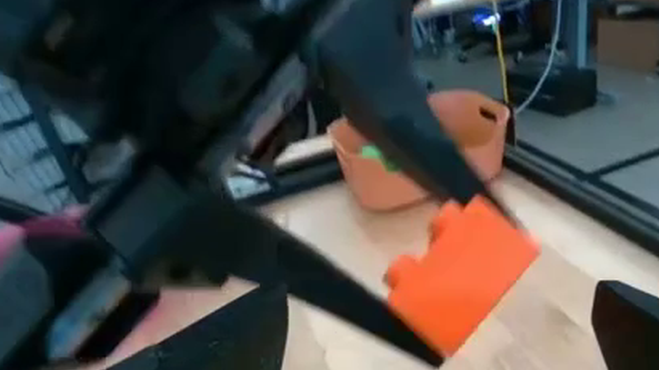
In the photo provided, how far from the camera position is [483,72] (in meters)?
3.591

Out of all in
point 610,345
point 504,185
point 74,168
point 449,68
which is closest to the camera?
point 610,345

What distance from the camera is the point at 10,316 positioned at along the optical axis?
12.7 centimetres

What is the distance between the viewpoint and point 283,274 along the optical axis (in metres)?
0.132

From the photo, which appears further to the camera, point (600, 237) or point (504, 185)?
point (504, 185)

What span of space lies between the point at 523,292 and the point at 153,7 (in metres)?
0.379

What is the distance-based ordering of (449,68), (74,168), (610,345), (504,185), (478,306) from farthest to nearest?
(449,68)
(74,168)
(504,185)
(478,306)
(610,345)

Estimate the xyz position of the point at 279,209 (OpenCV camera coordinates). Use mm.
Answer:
(-59, 31, 652)

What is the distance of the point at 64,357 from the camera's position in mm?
145

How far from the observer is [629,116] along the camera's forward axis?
2646mm

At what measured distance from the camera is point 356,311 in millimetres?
130

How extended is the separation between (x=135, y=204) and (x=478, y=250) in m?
0.084

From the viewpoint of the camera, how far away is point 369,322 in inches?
5.12

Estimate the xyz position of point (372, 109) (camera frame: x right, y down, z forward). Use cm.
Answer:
(1.1, -1.9, 13.2)

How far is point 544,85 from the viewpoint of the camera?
9.457 feet

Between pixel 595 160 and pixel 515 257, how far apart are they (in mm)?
2467

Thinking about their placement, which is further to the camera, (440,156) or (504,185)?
(504,185)

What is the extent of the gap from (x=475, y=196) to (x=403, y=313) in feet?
0.116

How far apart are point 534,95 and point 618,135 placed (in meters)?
0.573

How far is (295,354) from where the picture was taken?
16.34 inches

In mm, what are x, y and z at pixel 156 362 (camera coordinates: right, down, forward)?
(-23, 24, 70)

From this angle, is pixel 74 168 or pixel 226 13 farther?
pixel 74 168
